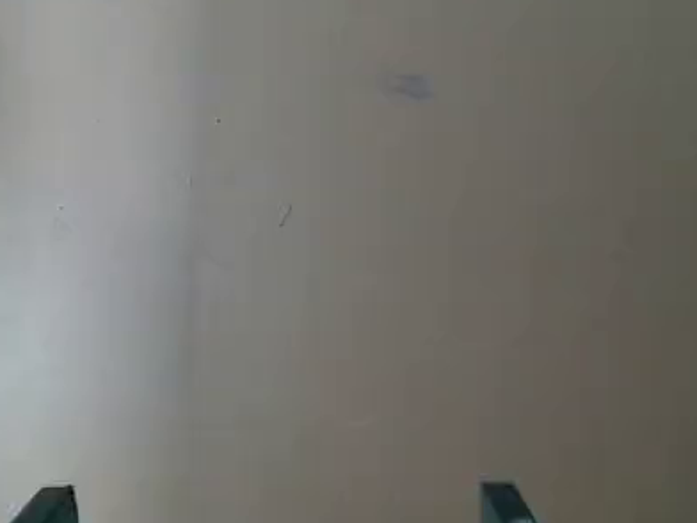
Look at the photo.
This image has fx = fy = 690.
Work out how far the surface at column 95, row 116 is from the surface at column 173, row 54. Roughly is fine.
9 centimeters.
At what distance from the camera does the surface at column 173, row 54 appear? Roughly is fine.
57 centimeters.
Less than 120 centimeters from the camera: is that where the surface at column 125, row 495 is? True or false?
True.
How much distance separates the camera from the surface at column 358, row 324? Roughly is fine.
60 centimeters.
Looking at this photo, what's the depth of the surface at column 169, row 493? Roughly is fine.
61 centimeters.
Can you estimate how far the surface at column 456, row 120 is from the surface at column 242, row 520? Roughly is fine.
40 centimeters.
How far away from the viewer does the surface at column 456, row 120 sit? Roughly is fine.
58 centimeters.
